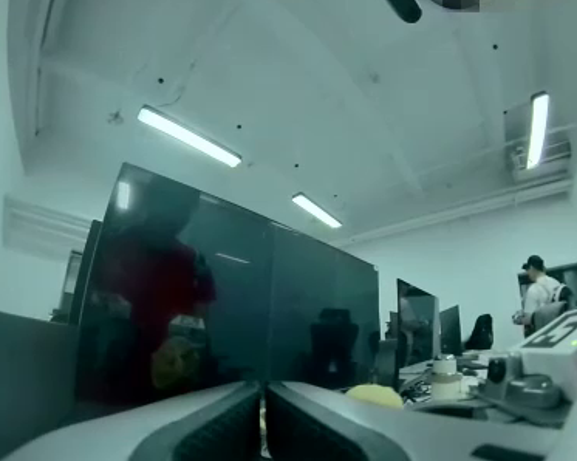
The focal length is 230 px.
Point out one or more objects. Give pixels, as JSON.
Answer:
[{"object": "person", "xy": [537, 290]}]

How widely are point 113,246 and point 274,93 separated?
2.814 meters

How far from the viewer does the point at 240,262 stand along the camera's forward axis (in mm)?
340

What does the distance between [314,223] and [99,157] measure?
159.85 inches

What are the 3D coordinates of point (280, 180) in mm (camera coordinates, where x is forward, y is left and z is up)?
(3854, 120, 833)

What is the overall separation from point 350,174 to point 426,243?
182.5 cm

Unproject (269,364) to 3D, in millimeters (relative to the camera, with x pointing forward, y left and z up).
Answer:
(335, 26, -214)

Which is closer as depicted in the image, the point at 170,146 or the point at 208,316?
the point at 208,316

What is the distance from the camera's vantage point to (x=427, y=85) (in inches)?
92.41

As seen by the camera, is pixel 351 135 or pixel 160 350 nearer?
pixel 160 350

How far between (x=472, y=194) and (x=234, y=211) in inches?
183.37

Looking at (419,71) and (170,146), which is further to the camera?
(170,146)

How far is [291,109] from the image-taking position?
2.736 meters

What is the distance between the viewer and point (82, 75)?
1.747m

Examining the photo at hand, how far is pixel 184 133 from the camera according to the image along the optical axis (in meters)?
2.225

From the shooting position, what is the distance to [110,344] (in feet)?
0.627

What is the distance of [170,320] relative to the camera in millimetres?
248

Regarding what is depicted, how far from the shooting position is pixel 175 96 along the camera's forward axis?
2.413 meters
